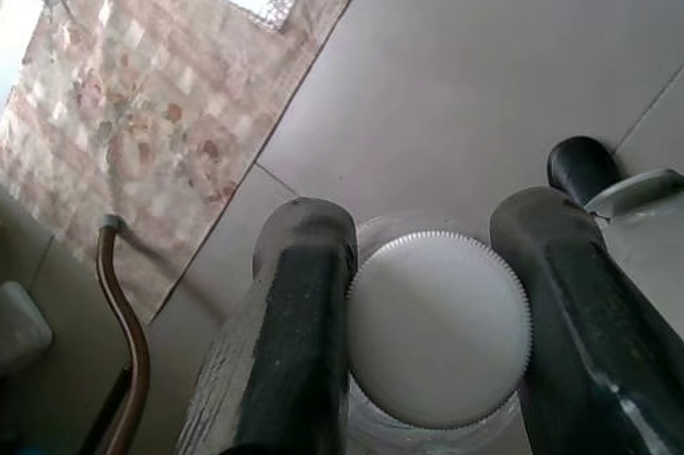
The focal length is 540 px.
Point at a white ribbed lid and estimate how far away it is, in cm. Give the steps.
Position in the image: (438, 308)
Opposite edges: (439, 232), (439, 427)
Span in the image = 427 - 232 = 195 px
Physical span ≈ 2.7 cm
Distance from the camera = focal length × physical span / span in the image = 540 × 2.7 / 195 = 7.5 cm
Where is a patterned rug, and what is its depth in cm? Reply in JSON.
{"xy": [150, 95], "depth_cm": 75.4}
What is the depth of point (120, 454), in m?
0.545
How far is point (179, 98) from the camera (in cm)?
73.8
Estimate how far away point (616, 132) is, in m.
0.575
